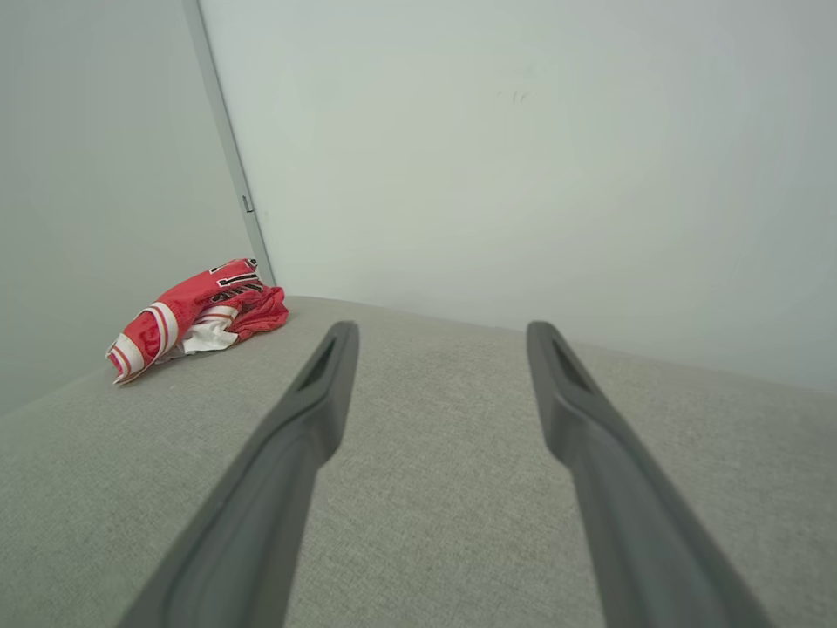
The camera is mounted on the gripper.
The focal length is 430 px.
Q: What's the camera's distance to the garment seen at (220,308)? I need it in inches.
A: It's about 19.6in away.
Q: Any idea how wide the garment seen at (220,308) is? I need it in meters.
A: Maybe 0.085m.
